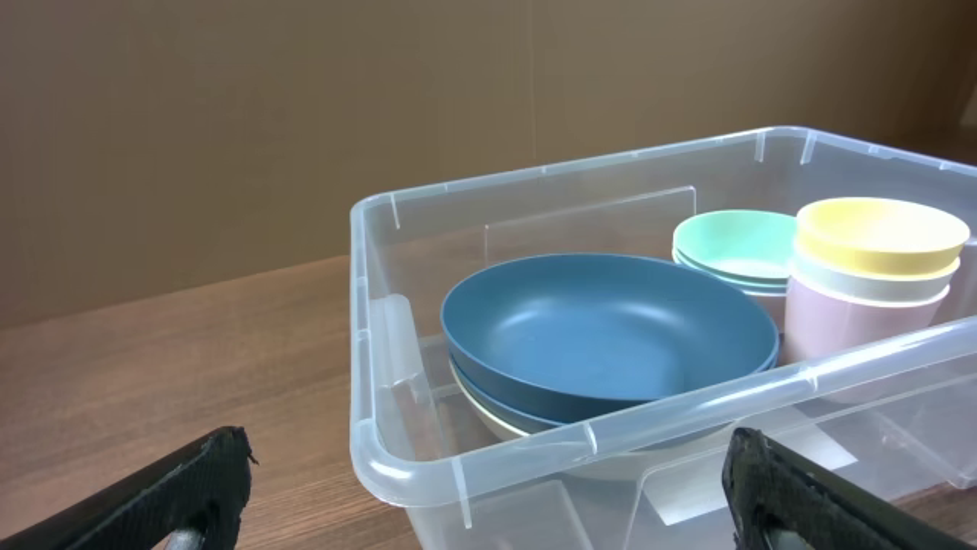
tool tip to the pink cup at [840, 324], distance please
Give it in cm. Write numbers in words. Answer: twenty-seven centimetres
